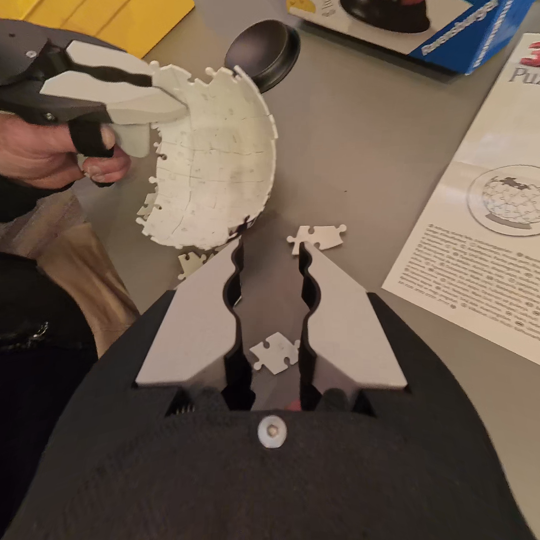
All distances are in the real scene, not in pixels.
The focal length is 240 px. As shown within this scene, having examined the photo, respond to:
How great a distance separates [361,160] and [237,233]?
0.390ft

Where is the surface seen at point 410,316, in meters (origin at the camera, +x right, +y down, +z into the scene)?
(0.093, 0.031, 0.160)

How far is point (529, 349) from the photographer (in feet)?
0.443

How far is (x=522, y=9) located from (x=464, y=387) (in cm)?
23.8

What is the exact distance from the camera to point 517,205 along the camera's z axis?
14.8cm

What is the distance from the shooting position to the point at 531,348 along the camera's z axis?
13.5 cm

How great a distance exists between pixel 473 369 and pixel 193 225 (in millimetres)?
217

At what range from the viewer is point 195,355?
69mm

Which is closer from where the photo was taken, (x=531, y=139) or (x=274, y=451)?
(x=274, y=451)

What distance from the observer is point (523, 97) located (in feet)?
0.525

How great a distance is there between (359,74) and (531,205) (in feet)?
0.561

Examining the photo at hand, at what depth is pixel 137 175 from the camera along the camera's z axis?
294mm

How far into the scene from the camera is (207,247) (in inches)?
7.27

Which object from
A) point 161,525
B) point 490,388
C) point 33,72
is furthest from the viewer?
point 33,72

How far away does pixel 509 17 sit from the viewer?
0.480 ft

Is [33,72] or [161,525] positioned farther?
[33,72]

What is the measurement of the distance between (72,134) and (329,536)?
25.7 centimetres

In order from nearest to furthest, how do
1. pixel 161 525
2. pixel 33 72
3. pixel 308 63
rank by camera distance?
pixel 161 525 < pixel 33 72 < pixel 308 63

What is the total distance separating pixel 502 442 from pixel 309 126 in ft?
0.851

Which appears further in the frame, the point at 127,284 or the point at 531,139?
the point at 127,284

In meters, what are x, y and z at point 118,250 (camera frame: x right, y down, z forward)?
(-0.175, -0.023, 0.278)

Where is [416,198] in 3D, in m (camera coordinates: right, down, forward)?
(0.106, -0.053, 0.173)

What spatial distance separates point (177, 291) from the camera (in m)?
0.093
